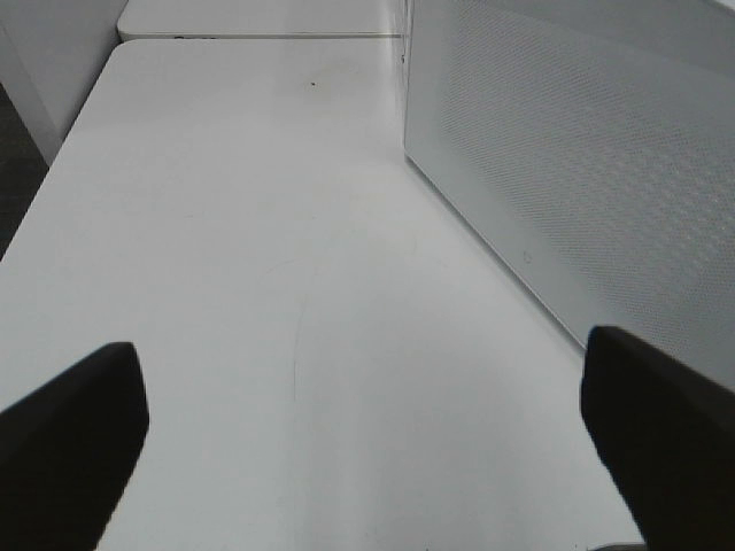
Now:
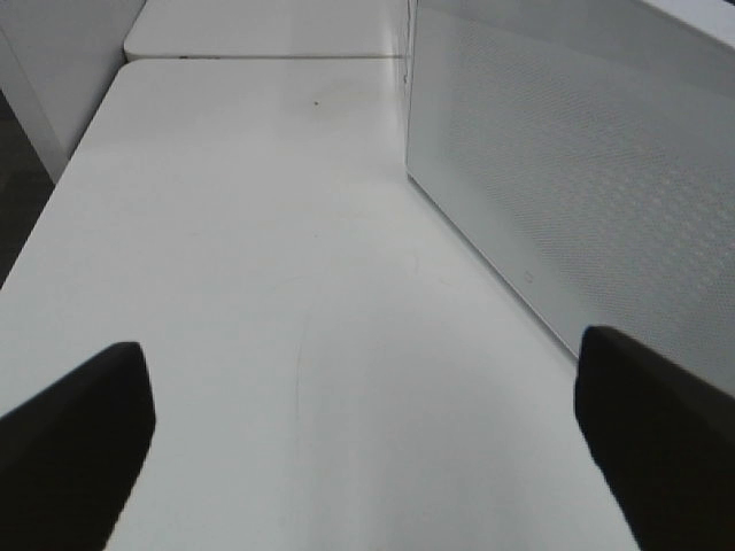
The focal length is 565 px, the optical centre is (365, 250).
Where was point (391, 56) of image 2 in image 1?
[388, 36]
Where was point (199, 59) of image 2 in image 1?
[194, 39]
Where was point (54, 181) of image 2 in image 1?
[48, 165]
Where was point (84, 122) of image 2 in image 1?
[78, 103]
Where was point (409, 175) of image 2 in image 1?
[407, 156]
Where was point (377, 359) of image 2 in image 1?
[375, 341]
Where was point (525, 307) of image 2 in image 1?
[523, 288]
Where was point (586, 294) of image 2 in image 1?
[584, 274]
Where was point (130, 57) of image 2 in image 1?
[124, 37]
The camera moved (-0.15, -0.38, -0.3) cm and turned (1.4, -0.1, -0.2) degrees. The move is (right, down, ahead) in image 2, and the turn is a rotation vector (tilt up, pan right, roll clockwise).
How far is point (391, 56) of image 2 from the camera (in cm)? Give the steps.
In image 1: (388, 36)
Lens distortion: small
Without the rotation = (388, 36) rotated by (-1.4, 0.1, 0.2) degrees = (389, 52)
Parallax in y = 52 - 56 = -4 px, too small to triangulate
Depth by eye ≈ 71.3 cm
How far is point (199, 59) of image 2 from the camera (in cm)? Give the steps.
In image 1: (194, 39)
Lens distortion: small
Without the rotation = (194, 39) rotated by (-1.4, 0.1, 0.2) degrees = (197, 54)
Parallax in y = 54 - 59 = -5 px, too small to triangulate
Depth by eye ≈ 70.9 cm
